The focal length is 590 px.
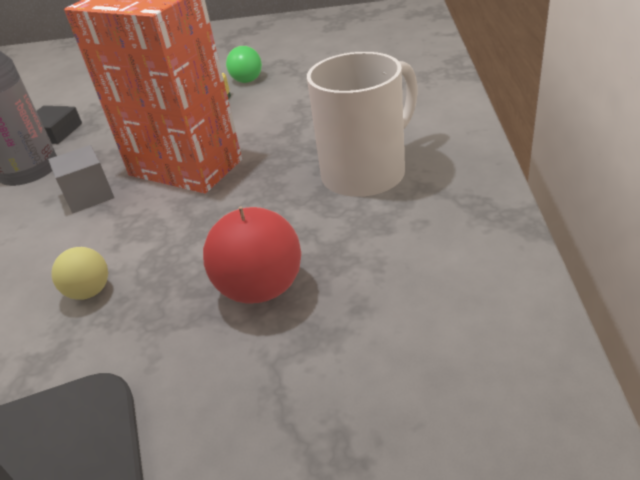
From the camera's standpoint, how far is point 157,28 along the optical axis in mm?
450

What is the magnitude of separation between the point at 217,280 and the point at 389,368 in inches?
5.02

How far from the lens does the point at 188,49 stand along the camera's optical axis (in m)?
0.485

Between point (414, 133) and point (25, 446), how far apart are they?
422 millimetres

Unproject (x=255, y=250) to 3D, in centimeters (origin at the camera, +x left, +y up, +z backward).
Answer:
(4.2, -0.7, -38.8)

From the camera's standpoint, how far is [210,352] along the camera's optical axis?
0.398m

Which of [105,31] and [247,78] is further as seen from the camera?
[247,78]

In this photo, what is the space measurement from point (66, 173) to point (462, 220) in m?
0.345

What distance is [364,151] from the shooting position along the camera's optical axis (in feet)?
1.594

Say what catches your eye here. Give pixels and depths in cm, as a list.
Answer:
- cube (81, 178): 53.5 cm
- ball (79, 273): 42.9 cm

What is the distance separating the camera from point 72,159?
54.5 centimetres

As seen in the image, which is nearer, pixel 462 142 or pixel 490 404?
pixel 490 404

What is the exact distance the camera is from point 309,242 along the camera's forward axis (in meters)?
0.475

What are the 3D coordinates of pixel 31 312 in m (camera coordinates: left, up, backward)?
(0.219, -0.055, -0.451)

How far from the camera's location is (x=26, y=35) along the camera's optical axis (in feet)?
3.314

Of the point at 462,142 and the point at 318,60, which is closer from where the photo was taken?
the point at 462,142

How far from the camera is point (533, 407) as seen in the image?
33.7 centimetres

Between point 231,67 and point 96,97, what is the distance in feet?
0.605
